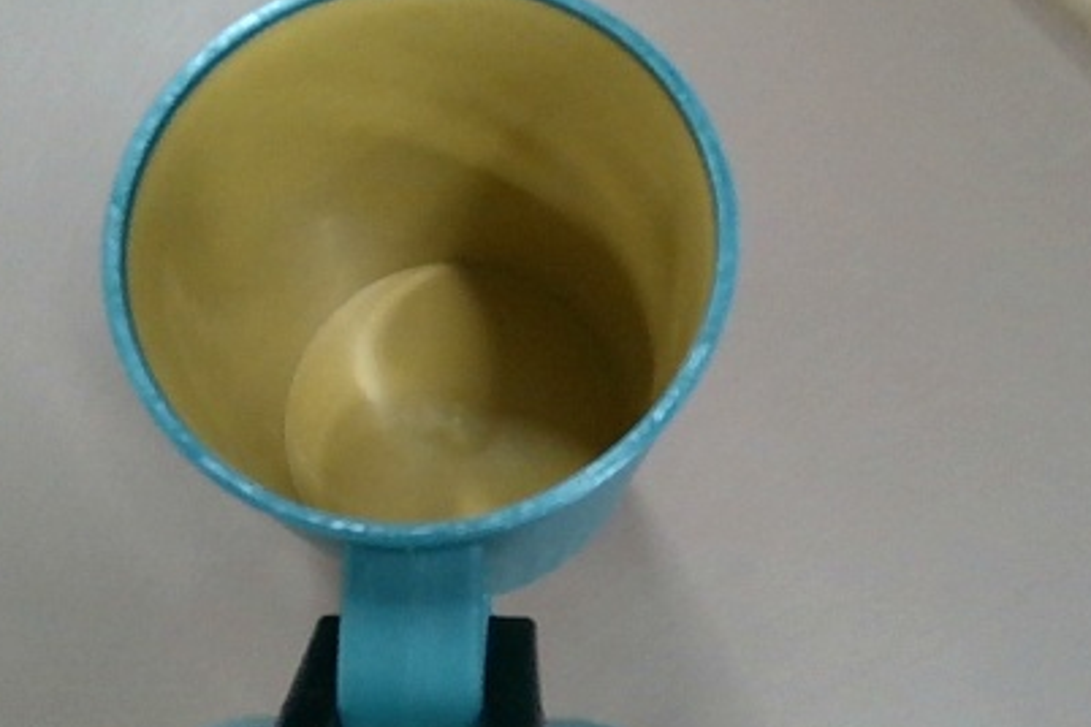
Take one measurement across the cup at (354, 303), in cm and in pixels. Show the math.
Actual size: about 7.1 cm
Edge pixels: (125, 164), (630, 471)
Size in pixels = sqrt((630 - 125)^2 + (471 - 164)^2) = 591 px
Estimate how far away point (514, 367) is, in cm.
21.0
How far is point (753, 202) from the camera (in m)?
0.28
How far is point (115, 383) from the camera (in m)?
0.26
